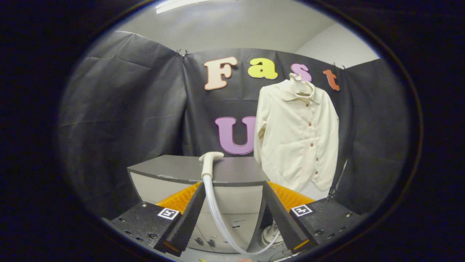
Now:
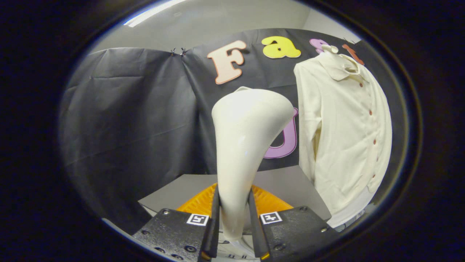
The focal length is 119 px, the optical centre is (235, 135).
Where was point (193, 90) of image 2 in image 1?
[185, 90]
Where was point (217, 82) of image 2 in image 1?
[205, 87]
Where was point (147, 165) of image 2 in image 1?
[136, 142]
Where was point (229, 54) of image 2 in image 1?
[221, 67]
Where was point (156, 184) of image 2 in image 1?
[139, 159]
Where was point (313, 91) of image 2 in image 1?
[266, 106]
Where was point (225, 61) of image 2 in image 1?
[216, 72]
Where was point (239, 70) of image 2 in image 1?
[225, 82]
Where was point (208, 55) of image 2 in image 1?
[205, 63]
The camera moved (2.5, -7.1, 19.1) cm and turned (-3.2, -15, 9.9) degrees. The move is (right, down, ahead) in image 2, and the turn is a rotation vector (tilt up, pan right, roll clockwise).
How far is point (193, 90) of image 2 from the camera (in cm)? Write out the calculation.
Same point in image 1: (185, 90)
Lens distortion: too large to triangulate
Depth ≈ 65.4 cm
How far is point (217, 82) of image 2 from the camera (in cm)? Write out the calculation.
Same point in image 1: (205, 87)
Lens distortion: too large to triangulate
Depth ≈ 64.2 cm
